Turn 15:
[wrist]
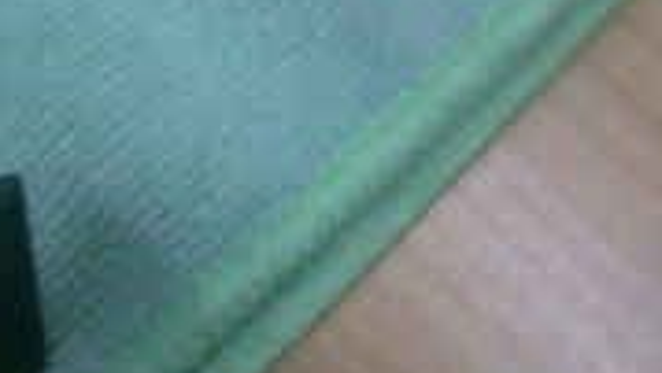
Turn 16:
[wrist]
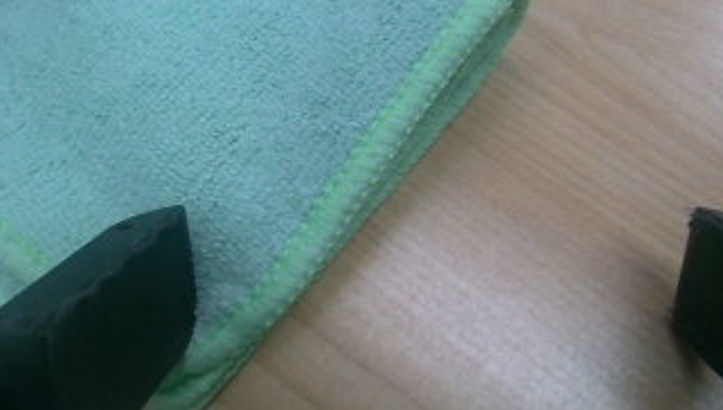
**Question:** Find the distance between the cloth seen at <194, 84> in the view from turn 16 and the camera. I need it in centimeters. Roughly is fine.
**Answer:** approx. 9 cm

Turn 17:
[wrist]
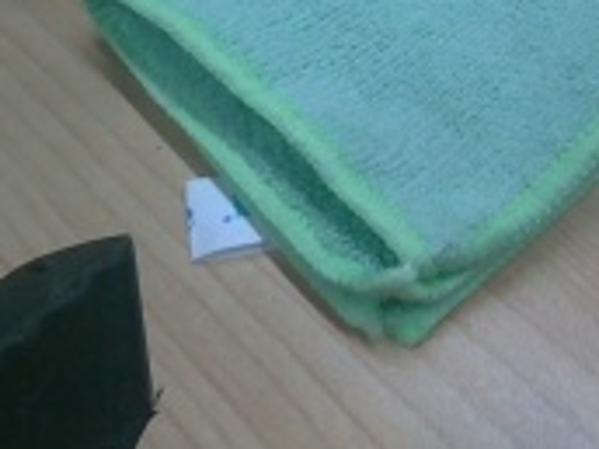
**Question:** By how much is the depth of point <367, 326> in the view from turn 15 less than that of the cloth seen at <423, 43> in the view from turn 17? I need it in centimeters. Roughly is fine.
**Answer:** 7 cm

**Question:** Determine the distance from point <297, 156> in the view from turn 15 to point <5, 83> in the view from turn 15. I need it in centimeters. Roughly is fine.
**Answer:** approx. 4 cm

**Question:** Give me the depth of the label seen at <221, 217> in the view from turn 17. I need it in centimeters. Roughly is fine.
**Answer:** approx. 18 cm

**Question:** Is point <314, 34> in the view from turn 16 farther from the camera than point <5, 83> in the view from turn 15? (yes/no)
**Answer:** no

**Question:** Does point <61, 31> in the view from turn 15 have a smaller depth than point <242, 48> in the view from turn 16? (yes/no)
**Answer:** no

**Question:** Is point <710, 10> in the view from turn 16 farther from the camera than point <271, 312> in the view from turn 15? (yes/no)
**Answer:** yes

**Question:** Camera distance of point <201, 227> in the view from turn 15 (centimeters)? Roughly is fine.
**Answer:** approx. 11 cm

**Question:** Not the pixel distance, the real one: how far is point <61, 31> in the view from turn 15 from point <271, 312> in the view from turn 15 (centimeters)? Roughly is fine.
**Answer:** approx. 5 cm

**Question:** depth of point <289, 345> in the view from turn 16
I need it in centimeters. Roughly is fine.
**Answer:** approx. 10 cm

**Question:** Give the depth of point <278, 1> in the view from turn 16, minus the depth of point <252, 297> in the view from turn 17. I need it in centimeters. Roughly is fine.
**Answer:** -8 cm

